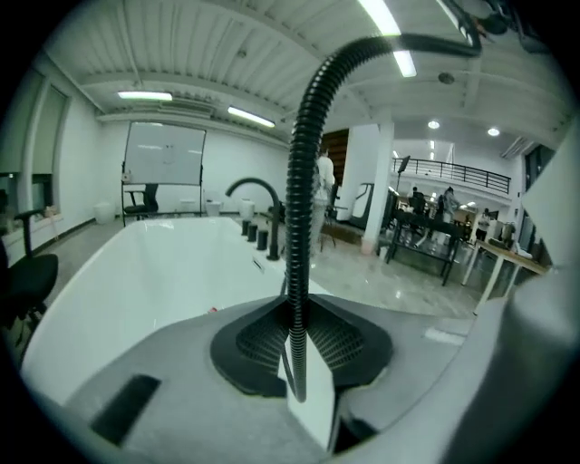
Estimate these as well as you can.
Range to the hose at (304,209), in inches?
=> around 3.1 inches
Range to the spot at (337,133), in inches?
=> around 133.2 inches
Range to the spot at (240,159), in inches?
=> around 149.4 inches
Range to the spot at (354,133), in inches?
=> around 107.0 inches
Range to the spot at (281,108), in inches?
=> around 103.2 inches
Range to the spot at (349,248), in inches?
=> around 99.1 inches
